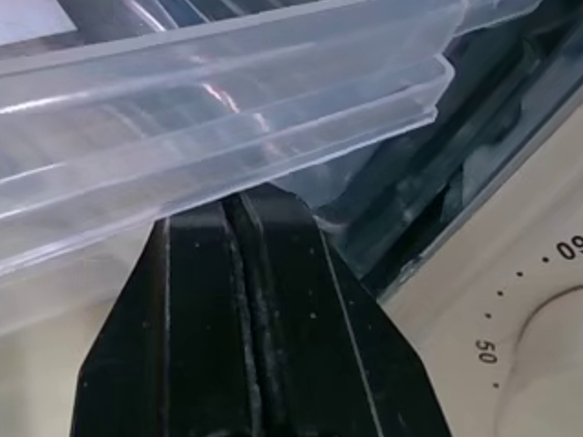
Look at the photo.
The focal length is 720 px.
Q: Give me the range from the camera to point column 103, row 341.
A: 5.5 inches B: 2.6 inches
A: B: 2.6 inches
Q: Compute the depth of point column 22, row 249 in camera coordinates.
A: 6.1 inches B: 3.2 inches
A: B: 3.2 inches
Q: Based on this photo, what's the distance between point column 103, row 341 and point column 22, row 249?
A: 4.5 inches B: 2.6 inches C: 0.9 inches D: 1.5 inches
A: C: 0.9 inches
Q: What's the distance to point column 408, row 63 from the camera position?
A: 14.8 inches B: 6.7 inches C: 10.0 inches D: 4.5 inches
A: D: 4.5 inches
Q: What's the straight distance from point column 368, row 377 over to point column 234, row 39?
A: 2.3 inches B: 1.1 inches C: 1.6 inches
A: C: 1.6 inches
Q: Less than 2 inches between the lens and point column 309, row 339?
A: No B: Yes
A: A: No
Q: Estimate, in the real 3D scene, the distance from point column 200, row 222 to point column 408, row 63.
A: 2.0 inches B: 3.3 inches
A: A: 2.0 inches
